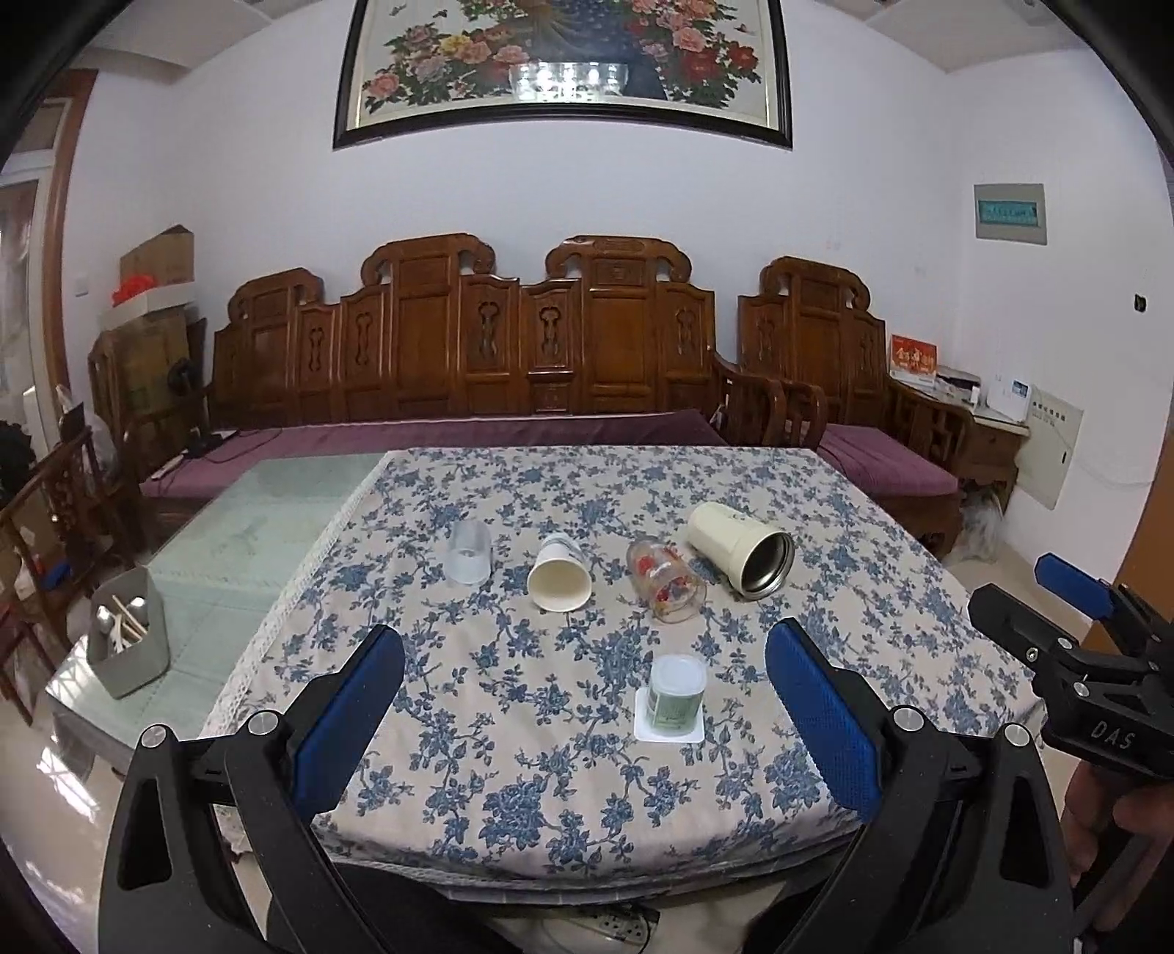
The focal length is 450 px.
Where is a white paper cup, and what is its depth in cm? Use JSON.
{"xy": [560, 574], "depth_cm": 49.3}
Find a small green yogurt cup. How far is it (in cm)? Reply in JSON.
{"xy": [673, 694], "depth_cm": 33.0}
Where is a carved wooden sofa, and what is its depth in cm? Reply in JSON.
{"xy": [470, 353], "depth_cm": 152.6}
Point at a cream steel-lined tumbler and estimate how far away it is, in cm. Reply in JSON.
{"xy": [742, 549], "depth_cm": 49.8}
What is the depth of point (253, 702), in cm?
33.5
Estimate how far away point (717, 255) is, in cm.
147.4
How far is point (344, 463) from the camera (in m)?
0.883
